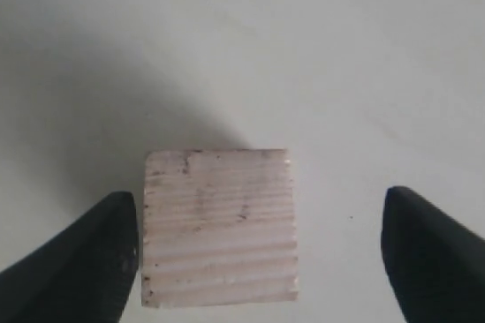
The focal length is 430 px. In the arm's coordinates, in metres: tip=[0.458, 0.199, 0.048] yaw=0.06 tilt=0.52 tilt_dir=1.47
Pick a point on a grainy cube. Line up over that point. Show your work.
Grainy cube: at (219, 222)
Spot straight below the gripper: (249, 212)
Error right in the image ≈ -0.010 m
Error up in the image ≈ -0.003 m
Image right, in the arm's axes = (cos(yaw), sin(yaw)) = (cos(0.06), sin(0.06)) = (0.998, 0.060)
Image up, in the arm's axes = (-sin(yaw), cos(yaw)) = (-0.060, 0.998)
Move = error right × image right + error up × image up = -0.010 × (0.998, 0.060) + (-0.003) × (-0.060, 0.998) = (-0.010, -0.004) m
New position = tip + move = (0.458, 0.199) + (-0.010, -0.004) = (0.448, 0.195) m
Length of the move = √((-0.010)² + (-0.004)²) = 0.011 m
Lined up already (within 0.02 m)? 0.011 < 0.02, so yes
